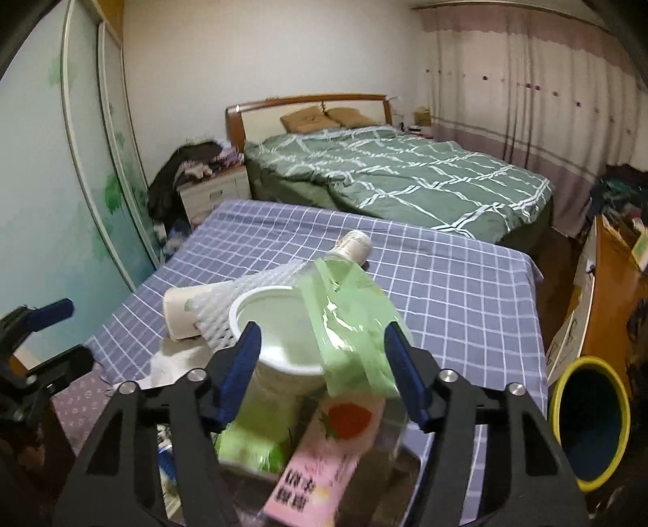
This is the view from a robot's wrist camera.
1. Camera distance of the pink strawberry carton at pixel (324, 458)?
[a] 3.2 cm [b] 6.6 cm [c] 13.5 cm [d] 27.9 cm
[c] 13.5 cm
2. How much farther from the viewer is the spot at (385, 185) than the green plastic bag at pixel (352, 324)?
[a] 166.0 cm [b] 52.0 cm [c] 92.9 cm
[c] 92.9 cm
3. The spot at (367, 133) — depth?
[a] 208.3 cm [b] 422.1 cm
[a] 208.3 cm
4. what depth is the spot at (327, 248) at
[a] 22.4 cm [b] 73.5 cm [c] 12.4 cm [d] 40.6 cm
[d] 40.6 cm
